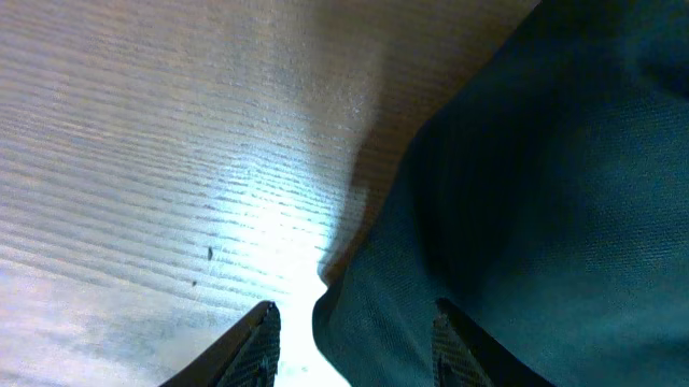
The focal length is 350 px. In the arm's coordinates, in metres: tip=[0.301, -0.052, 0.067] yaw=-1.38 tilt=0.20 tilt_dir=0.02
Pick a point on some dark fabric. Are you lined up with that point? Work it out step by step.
Dark fabric: pixel (532, 226)
Where the gripper would land: (339, 223)
Offset right in the image ≈ 0.054 m
Offset up in the image ≈ 0.024 m
Image right, in the arm's axes = (cos(yaw), sin(yaw)) = (cos(-1.38), sin(-1.38)) = (0.190, -0.982)
Image up, in the arm's axes = (-sin(yaw), cos(yaw)) = (0.982, 0.190)
Move = offset right × image right + offset up × image up = 0.054 × (0.190, -0.982) + 0.024 × (0.982, 0.190) = (0.034, -0.048) m
Goal = tip + move = (0.301, -0.052) + (0.034, -0.048) = (0.335, -0.100) m
Distance to move = √(0.034² + (-0.048)²) = 0.059 m
Lined up (within 0.02 m)? 0.059 ≥ 0.02, so no
